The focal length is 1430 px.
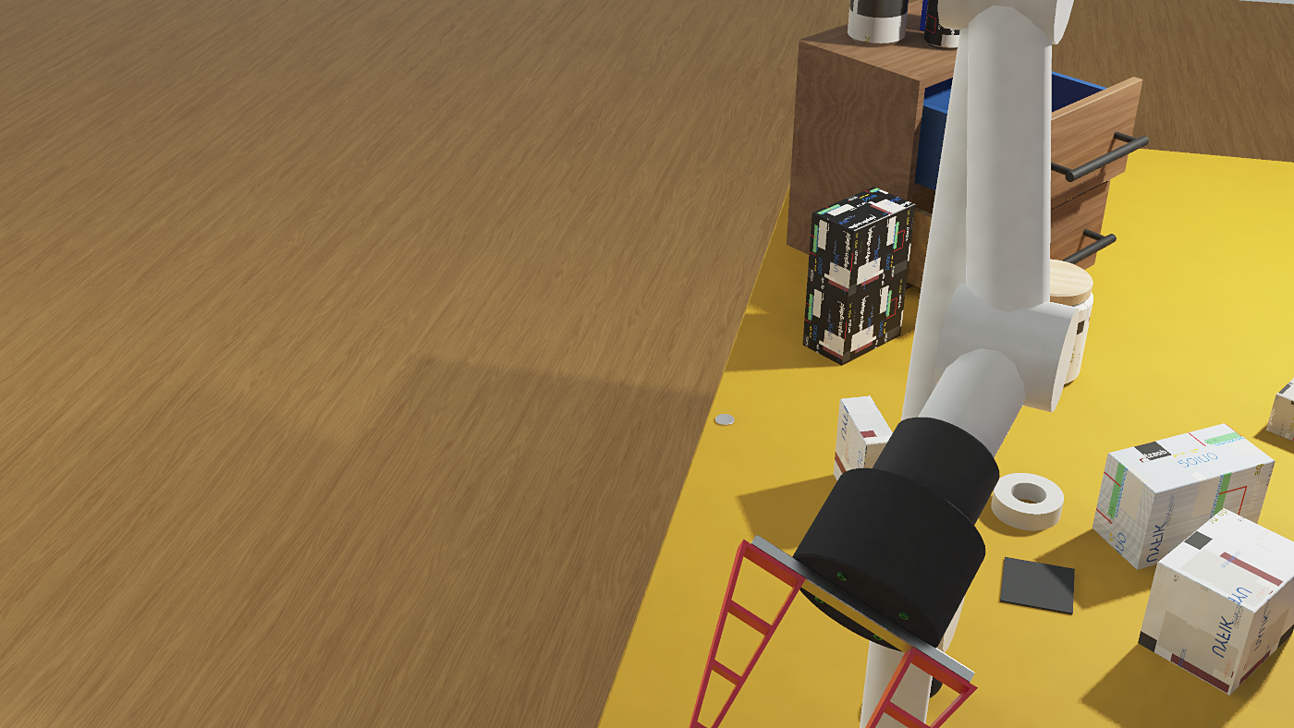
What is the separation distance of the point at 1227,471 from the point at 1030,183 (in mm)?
606

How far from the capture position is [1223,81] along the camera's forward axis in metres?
4.707

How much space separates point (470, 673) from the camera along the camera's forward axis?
2.354 meters

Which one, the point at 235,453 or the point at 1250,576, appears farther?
the point at 235,453

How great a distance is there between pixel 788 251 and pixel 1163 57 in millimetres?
3636

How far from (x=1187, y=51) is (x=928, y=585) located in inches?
188.42

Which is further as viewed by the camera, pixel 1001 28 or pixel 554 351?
pixel 554 351

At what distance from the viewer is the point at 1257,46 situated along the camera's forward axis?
16.415 ft

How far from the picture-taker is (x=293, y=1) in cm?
539.1

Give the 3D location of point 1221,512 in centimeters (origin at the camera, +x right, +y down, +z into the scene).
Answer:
(47.3, 12.2, 117.9)

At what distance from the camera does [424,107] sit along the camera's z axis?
448.1cm

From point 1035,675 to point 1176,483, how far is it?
0.713 ft

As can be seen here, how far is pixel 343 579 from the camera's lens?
255.3 centimetres

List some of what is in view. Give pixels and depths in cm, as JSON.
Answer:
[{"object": "tile", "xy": [1038, 586], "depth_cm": 122.7}]

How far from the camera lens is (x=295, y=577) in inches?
100.65

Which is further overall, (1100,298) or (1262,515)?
(1100,298)

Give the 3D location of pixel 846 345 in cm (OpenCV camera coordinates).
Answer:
(21.2, -1.9, 152.5)

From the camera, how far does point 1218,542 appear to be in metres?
1.145
